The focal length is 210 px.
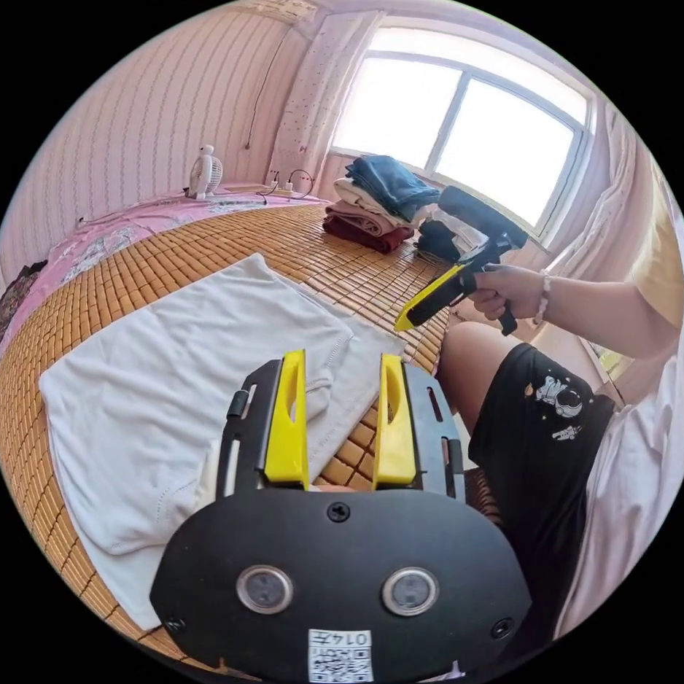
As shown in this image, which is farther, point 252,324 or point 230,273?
point 230,273

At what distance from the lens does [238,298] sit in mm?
382

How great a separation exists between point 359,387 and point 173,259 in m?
0.61

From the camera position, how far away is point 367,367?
0.33 m

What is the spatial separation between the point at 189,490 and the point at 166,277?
48.0 cm

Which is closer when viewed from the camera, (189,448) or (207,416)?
(189,448)

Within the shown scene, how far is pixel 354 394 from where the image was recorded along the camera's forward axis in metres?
0.29

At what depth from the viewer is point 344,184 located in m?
0.72

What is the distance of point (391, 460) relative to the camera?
63mm

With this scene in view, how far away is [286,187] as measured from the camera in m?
1.31

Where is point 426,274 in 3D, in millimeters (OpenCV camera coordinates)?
(332, -267, 743)

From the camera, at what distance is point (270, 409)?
80mm

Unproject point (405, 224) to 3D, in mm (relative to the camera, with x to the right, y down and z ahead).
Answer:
(252, -473, 731)

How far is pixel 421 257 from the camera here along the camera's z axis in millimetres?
864

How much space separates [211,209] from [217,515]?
4.231 ft

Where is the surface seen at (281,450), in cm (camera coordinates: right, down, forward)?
(-2.2, 3.9, 6.6)

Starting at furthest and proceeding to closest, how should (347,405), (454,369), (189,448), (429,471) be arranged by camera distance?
(454,369), (347,405), (189,448), (429,471)

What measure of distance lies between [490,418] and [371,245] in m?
0.71

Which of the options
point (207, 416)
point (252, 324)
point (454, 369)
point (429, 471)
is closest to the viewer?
point (429, 471)

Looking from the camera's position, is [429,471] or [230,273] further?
[230,273]

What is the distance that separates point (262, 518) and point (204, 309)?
0.40m

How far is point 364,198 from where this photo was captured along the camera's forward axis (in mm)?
705

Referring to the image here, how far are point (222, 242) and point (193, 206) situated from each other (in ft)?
2.37
